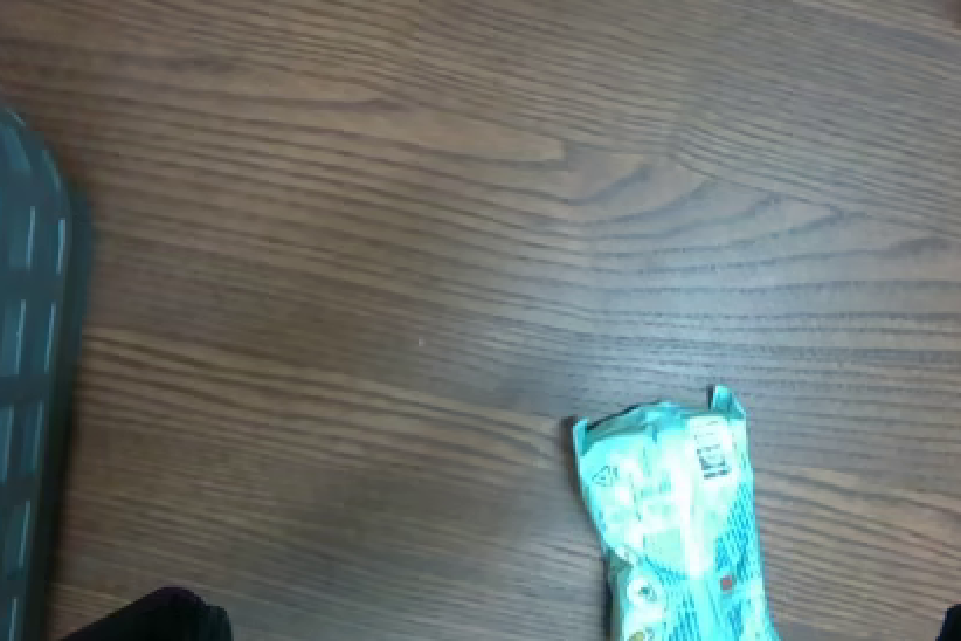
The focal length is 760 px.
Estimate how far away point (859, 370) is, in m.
0.353
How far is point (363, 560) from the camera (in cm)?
33.3
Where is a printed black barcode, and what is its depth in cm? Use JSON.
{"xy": [704, 433], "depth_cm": 32.5}
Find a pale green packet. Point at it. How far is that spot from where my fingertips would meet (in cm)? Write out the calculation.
Where the fingertips would meet: pixel (563, 635), depth ≈ 9.5 cm
Pale green packet: pixel (665, 455), depth ≈ 32.1 cm
Ahead = object depth − fingertip depth = 32.1 − 9.5 = 22.6 cm
Right of the fingertips ≈ 4.1 cm
Down from the fingertips ≈ 0.3 cm
Total distance = √(ahead² + right² + down²) = √(22.6² + 4.1² + 0.3²) = 23.0 cm
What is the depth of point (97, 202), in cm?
32.1
